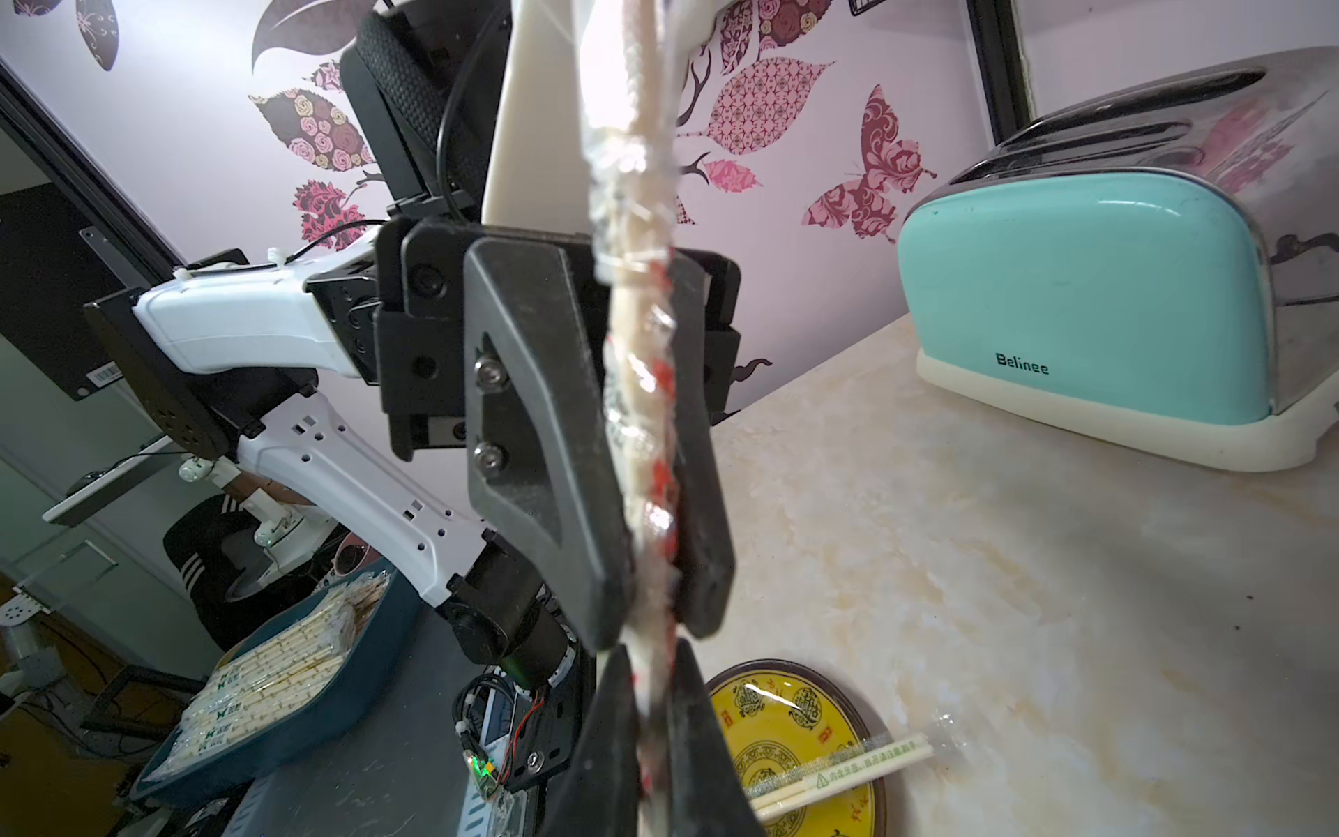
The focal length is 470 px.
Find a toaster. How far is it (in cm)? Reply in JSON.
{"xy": [1118, 266], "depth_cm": 28.9}
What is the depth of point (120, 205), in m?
0.55
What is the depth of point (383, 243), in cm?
11.6
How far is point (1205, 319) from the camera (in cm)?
26.7
